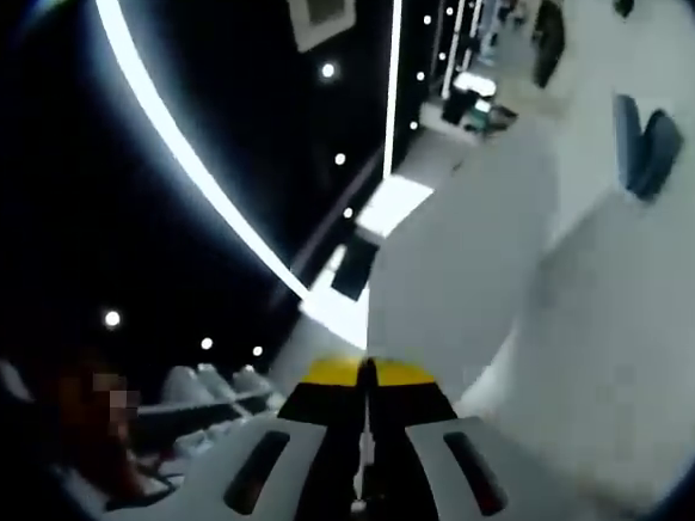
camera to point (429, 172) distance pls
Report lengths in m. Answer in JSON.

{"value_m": 5.38}

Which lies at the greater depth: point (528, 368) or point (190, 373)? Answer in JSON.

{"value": "point (190, 373)"}

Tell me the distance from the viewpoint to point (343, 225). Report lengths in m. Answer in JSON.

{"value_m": 5.24}

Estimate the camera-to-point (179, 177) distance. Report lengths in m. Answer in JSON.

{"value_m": 1.77}

